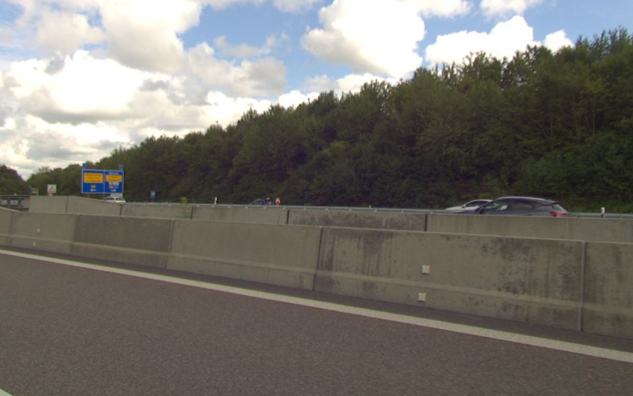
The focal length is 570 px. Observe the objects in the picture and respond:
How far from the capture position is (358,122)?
256ft

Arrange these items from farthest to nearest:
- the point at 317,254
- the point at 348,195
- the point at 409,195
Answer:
the point at 348,195
the point at 409,195
the point at 317,254

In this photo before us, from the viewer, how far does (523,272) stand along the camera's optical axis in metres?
6.30

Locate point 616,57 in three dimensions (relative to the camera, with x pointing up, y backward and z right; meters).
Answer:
(12.63, -53.03, 27.54)

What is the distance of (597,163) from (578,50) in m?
18.2

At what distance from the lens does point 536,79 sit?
60.0 meters

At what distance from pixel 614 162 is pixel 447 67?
111ft

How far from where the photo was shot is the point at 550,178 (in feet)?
161

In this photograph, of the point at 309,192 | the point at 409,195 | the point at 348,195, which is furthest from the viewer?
the point at 309,192

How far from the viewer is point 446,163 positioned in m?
61.3

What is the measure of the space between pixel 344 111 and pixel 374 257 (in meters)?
71.3

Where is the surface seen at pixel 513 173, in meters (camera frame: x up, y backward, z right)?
(2.29, -55.12, 18.77)

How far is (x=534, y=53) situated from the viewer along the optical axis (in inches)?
2656

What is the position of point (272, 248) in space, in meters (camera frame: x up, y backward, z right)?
(-0.75, -8.68, -0.68)

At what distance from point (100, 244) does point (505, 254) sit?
850 cm

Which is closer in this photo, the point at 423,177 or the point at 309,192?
the point at 423,177

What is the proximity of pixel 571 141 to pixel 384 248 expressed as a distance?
5146cm

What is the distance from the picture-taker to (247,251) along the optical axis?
356 inches

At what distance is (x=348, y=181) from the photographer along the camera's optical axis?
66823 mm

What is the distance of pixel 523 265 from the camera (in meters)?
6.30

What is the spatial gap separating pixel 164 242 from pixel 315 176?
63.4 metres

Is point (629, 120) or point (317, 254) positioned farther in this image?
point (629, 120)

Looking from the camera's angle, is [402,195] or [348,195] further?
[348,195]
